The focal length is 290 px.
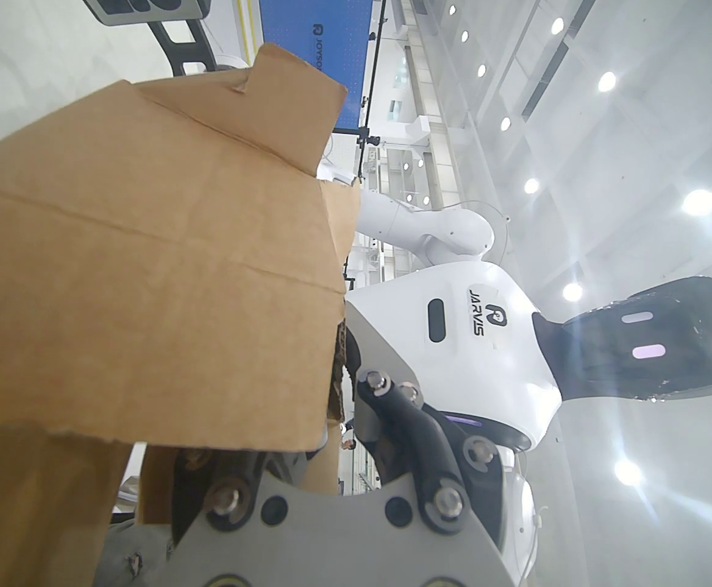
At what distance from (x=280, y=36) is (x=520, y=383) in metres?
3.33

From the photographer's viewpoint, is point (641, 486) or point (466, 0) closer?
point (641, 486)

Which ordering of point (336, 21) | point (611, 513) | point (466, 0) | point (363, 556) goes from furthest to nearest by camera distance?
point (466, 0)
point (611, 513)
point (336, 21)
point (363, 556)

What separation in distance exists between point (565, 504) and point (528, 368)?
4.02 m

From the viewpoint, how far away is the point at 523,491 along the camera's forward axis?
0.36 m

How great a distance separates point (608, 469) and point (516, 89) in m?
5.08

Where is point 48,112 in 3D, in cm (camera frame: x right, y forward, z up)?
(-29.4, 24.4, 17.5)

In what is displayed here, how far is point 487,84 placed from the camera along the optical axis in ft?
16.09

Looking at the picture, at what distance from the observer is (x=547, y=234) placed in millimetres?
3841

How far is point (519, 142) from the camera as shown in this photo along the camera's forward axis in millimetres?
4347

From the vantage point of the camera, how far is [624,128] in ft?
9.85

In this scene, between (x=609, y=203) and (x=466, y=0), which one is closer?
(x=609, y=203)

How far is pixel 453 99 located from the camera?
5.69m

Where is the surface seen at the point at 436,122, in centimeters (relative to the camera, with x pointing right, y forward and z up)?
(157.2, 584.3, 335.3)

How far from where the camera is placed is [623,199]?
118.31 inches

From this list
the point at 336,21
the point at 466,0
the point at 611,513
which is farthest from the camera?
the point at 466,0

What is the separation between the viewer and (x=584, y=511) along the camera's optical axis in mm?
2905

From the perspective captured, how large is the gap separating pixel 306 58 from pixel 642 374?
334.7 cm

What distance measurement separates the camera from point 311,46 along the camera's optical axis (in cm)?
258.5

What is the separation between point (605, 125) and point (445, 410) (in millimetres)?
4339

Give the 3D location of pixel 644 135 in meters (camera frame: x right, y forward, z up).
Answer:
(2.839, 2.812, 1.557)

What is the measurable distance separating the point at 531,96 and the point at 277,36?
3.61m

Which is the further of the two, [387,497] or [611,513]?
[611,513]
